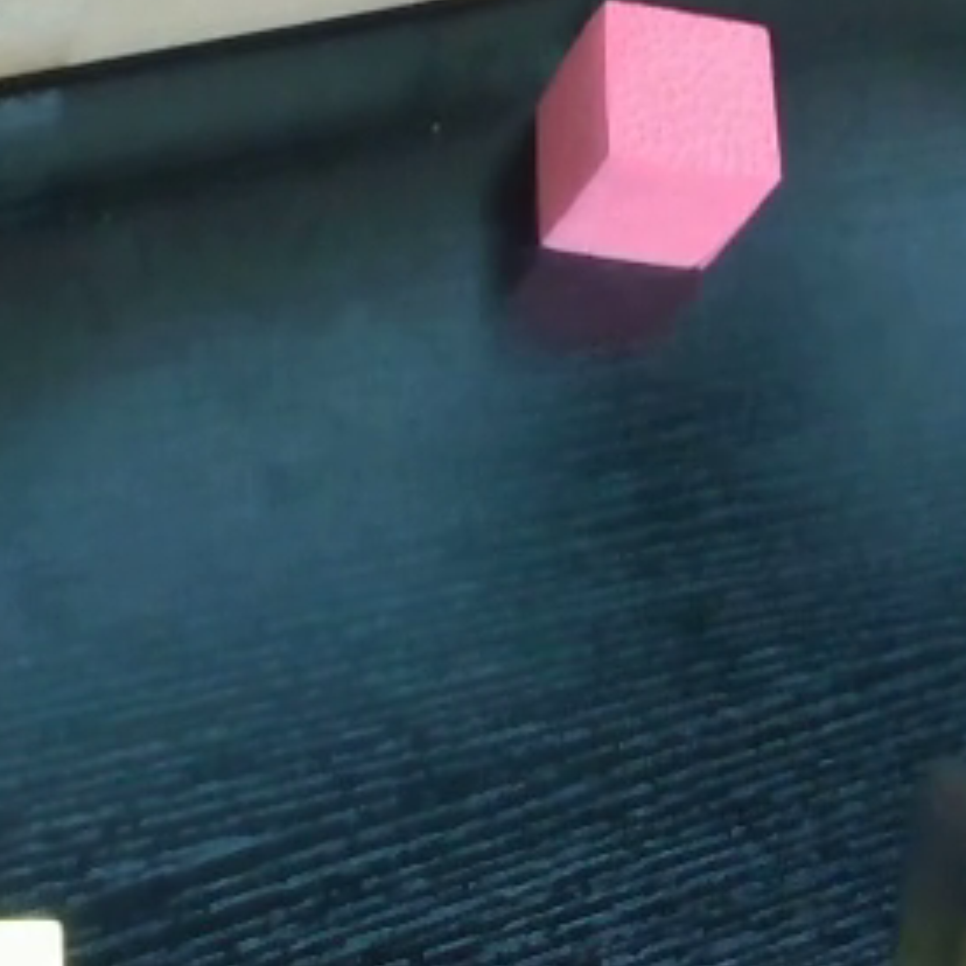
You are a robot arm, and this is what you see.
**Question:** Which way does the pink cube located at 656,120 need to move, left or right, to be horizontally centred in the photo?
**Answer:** left

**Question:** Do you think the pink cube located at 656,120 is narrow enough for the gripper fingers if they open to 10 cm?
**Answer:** Yep

